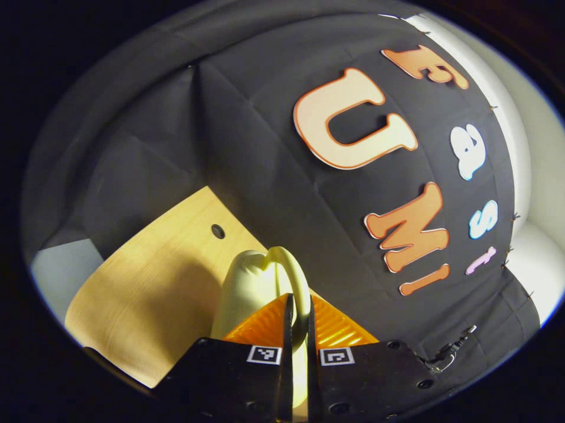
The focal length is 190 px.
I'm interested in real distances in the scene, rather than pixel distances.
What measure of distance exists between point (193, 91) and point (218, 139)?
0.22 meters

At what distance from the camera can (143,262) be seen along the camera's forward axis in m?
0.31

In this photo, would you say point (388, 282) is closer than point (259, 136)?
No

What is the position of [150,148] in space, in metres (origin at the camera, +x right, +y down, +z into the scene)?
(-0.469, -0.248, 0.507)

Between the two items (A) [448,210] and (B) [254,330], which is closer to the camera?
(B) [254,330]

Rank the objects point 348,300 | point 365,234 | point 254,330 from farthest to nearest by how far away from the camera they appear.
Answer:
point 348,300, point 365,234, point 254,330

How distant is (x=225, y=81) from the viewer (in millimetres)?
434

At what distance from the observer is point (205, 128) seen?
1.736 feet

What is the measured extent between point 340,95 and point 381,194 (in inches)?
15.66

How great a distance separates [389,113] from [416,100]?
0.14 metres

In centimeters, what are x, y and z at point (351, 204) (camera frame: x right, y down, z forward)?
(23.7, -3.0, 61.5)

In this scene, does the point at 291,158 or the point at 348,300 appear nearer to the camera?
the point at 291,158

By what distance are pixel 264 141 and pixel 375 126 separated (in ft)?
1.17

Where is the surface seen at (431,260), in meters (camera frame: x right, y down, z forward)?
(0.693, 0.261, 0.650)

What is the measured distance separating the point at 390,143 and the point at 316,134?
241mm

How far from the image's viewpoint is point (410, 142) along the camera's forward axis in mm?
477

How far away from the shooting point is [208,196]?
658 mm

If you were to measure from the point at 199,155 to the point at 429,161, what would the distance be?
809mm

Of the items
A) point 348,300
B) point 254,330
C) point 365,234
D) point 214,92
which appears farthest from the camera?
point 348,300

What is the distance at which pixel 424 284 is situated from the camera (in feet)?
2.25

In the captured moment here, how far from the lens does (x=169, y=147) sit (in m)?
0.54

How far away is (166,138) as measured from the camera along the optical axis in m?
0.51

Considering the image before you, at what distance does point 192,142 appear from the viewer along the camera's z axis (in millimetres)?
553
